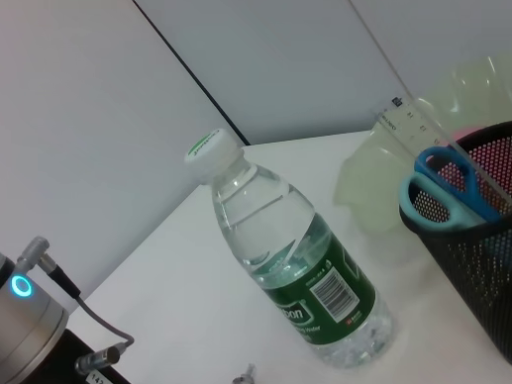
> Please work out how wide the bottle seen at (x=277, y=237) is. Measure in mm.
57 mm
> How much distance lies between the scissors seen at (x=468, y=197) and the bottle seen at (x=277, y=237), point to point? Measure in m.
0.110 m
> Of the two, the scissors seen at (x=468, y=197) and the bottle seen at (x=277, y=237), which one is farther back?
the bottle
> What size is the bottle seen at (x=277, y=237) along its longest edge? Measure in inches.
7.1 in
